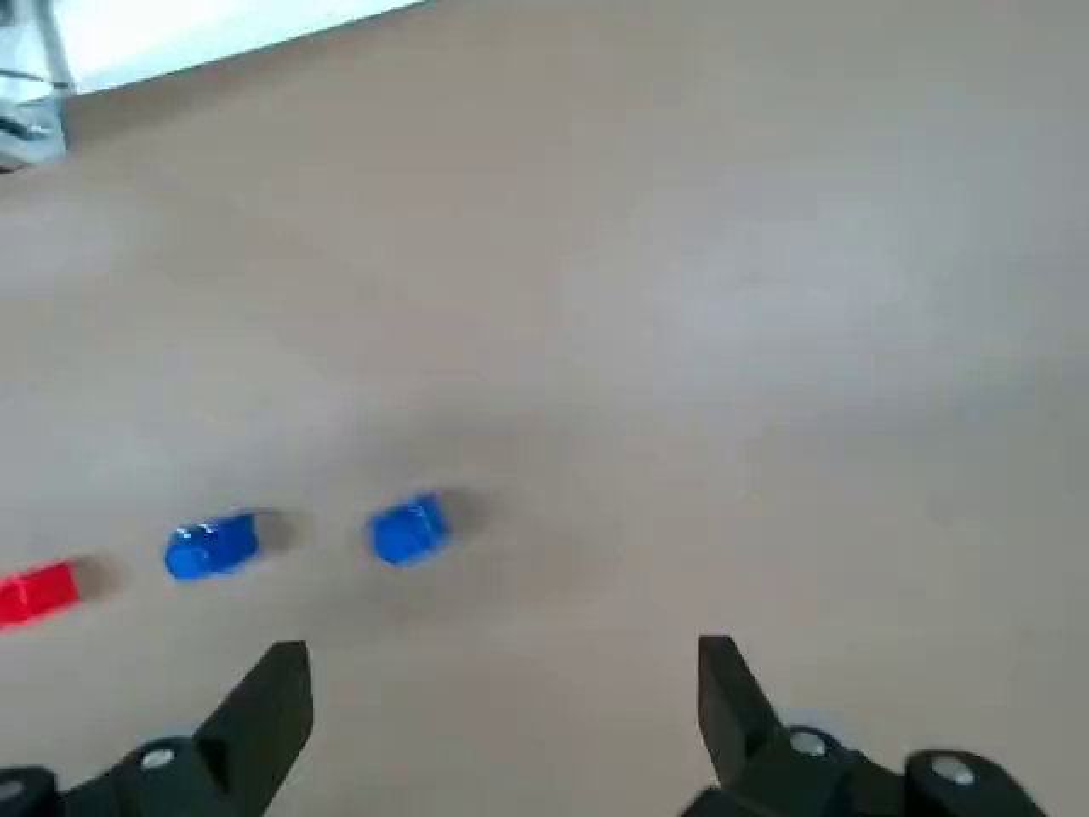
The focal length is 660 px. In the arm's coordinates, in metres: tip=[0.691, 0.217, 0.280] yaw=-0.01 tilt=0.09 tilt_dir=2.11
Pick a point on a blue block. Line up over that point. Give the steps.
Blue block: pixel (206, 548)
Where the gripper would land: (556, 480)
Offset right in the picture ≈ -0.207 m
Offset up in the picture ≈ -0.034 m
Picture right, in the arm's axes = (cos(yaw), sin(yaw)) = (cos(-0.01), sin(-0.01)) = (1.000, -0.010)
Picture up, in the arm's axes = (-sin(yaw), cos(yaw)) = (0.010, 1.000)
Move = offset right · picture right + offset up · picture up = -0.207 · (1.000, -0.010) + (-0.034) · (0.010, 1.000) = (-0.207, -0.032) m
Goal = tip + move = (0.691, 0.217) + (-0.207, -0.032) = (0.484, 0.185) m
Length of the move = √((-0.207)² + (-0.032)²) = 0.209 m
Lined up to begin with (within 0.02 m)? 0.209 ≥ 0.02, so no
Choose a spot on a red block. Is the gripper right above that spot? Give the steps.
Red block: pixel (31, 594)
Where the gripper would land: (556, 480)
Offset right in the picture ≈ -0.332 m
Offset up in the picture ≈ -0.068 m
Picture right, in the arm's axes = (cos(yaw), sin(yaw)) = (cos(-0.01), sin(-0.01)) = (1.000, -0.010)
Picture up, in the arm's axes = (-sin(yaw), cos(yaw)) = (0.010, 1.000)
Move = offset right · picture right + offset up · picture up = -0.332 · (1.000, -0.010) + (-0.068) · (0.010, 1.000) = (-0.333, -0.065) m
Goal = tip + move = (0.691, 0.217) + (-0.333, -0.065) = (0.358, 0.152) m
Length of the move = √((-0.333)² + (-0.065)²) = 0.339 m
Lined up (within 0.02 m)? 0.339 ≥ 0.02, so no
